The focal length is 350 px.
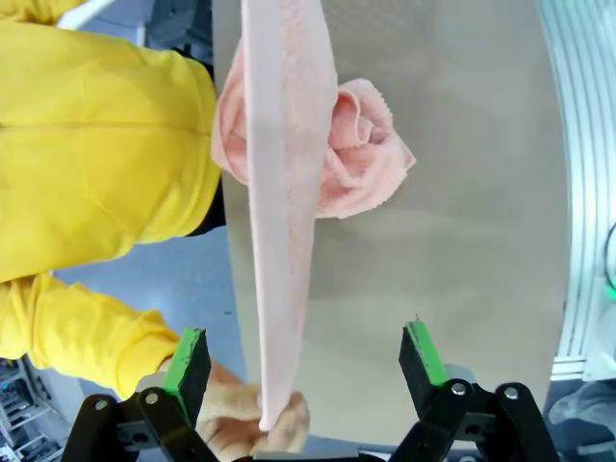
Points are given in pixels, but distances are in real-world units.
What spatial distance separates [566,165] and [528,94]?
4.77 inches

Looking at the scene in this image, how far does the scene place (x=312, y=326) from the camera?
62.2 cm

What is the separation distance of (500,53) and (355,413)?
688 mm

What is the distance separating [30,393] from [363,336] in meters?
4.665

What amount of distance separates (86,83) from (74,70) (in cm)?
2.8

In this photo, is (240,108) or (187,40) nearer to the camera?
(240,108)

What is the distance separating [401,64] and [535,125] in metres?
0.230

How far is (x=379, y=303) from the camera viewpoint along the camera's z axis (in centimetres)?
56.9

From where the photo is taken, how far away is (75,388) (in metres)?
2.558

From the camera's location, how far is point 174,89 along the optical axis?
547mm

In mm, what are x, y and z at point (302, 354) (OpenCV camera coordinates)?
(-9, 225, 640)

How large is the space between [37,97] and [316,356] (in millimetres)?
628

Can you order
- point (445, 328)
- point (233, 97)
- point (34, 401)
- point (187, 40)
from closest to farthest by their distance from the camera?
1. point (233, 97)
2. point (445, 328)
3. point (187, 40)
4. point (34, 401)

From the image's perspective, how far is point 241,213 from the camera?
2.101ft

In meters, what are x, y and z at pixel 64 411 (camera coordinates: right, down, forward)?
(-2.621, 1.882, 2.764)

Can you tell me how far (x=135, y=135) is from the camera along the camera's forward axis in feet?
1.590

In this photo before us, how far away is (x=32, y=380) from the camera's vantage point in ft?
9.630

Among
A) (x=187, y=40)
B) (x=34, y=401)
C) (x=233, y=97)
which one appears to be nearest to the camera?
(x=233, y=97)

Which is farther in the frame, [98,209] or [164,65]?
[164,65]

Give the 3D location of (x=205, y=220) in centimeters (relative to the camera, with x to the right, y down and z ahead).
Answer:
(-23.2, -3.6, 77.2)

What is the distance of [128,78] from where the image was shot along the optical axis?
460 millimetres

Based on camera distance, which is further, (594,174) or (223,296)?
(223,296)

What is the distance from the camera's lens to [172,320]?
199.1 centimetres
